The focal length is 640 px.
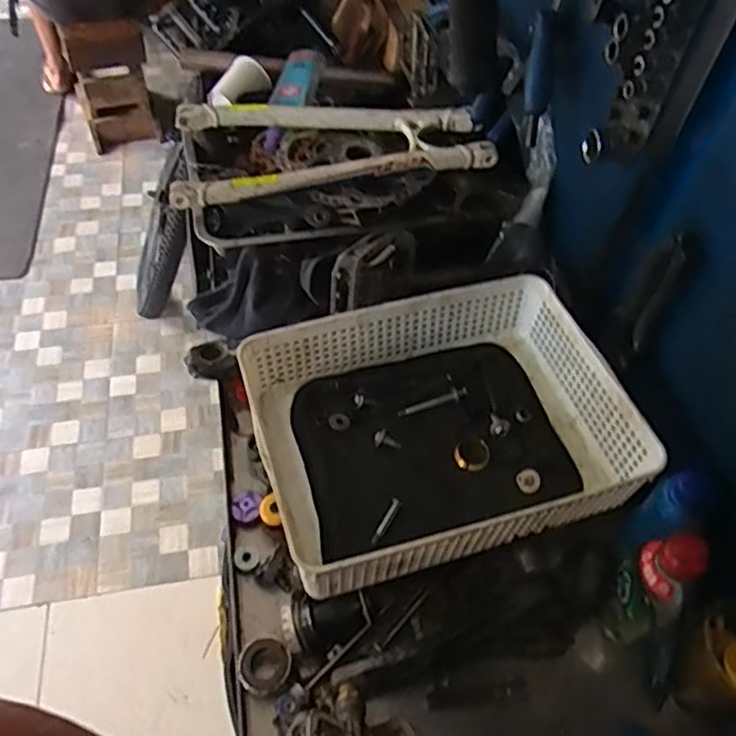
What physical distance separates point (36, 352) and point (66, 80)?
3.910ft

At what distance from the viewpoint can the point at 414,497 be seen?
0.594m

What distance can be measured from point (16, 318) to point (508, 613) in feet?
5.824

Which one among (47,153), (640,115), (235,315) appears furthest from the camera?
(47,153)

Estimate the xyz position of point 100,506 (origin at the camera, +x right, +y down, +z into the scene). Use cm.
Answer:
(-63.4, 32.8, 151.4)

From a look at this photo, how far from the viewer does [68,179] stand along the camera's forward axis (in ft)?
7.345

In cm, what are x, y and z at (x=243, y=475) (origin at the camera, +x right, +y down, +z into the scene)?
(-12.7, 11.0, 65.5)

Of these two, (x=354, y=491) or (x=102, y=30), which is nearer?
(x=354, y=491)

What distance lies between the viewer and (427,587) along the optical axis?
57.8 cm

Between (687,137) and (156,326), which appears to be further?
(156,326)

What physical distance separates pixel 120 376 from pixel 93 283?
0.372 m

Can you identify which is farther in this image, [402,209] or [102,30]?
[102,30]

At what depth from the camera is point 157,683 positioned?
1.299m

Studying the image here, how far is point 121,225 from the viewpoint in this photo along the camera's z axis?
2063mm

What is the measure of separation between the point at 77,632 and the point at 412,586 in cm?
107.8

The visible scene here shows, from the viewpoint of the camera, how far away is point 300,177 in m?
0.729

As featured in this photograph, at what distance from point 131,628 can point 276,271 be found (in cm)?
98.3

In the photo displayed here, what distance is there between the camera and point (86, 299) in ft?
6.223

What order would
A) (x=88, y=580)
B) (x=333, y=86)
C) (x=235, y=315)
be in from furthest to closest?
(x=88, y=580) → (x=333, y=86) → (x=235, y=315)

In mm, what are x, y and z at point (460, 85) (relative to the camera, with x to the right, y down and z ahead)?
(76, -231, 523)

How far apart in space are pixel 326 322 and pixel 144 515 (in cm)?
108.5

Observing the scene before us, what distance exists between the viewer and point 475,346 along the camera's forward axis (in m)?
0.716

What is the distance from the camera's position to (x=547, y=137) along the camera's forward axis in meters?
0.776
